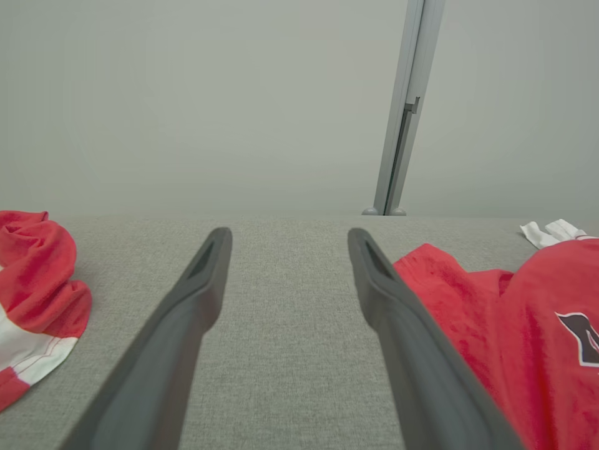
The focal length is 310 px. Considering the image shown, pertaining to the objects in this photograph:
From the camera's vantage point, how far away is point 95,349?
0.743 ft

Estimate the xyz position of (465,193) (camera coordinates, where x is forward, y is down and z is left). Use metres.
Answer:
(0.746, -0.077, -0.409)

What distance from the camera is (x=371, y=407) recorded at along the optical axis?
0.20 meters

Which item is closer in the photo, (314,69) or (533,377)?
(533,377)

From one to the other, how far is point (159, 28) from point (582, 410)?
761 millimetres

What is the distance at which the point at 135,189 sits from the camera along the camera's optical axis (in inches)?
28.35

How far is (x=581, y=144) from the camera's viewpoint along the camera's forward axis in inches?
27.01

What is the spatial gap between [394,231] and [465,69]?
1.455ft

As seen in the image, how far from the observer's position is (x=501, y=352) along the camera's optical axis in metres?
0.21

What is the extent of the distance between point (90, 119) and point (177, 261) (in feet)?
1.71

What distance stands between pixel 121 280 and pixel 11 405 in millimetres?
125

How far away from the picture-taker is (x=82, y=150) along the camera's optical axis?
67.0 centimetres

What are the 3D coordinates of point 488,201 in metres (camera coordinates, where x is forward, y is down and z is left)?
(0.757, -0.058, -0.472)

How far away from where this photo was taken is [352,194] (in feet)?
2.43

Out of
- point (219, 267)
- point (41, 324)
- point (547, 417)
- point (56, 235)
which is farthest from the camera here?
point (56, 235)

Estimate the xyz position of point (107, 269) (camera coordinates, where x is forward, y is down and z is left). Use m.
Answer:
(0.309, 0.046, 0.196)

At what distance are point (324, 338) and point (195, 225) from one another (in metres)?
0.24

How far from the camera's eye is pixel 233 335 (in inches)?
9.43

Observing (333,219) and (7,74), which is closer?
(333,219)

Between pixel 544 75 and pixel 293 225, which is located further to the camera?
pixel 544 75

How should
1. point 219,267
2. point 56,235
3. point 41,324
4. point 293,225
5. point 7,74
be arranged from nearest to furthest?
point 219,267 < point 41,324 < point 56,235 < point 293,225 < point 7,74

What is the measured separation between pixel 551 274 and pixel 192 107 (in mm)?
649

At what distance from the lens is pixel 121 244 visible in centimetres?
35.6
